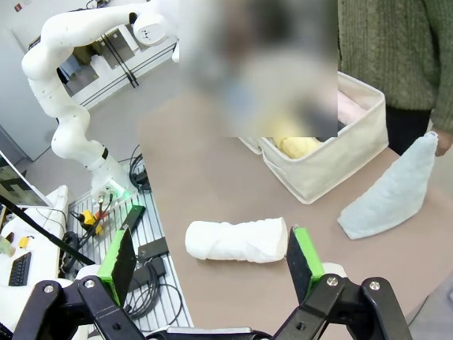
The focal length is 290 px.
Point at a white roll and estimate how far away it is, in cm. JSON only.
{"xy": [236, 239], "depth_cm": 54.1}
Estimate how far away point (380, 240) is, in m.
0.47
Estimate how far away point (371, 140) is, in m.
0.57
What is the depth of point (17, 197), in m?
1.08
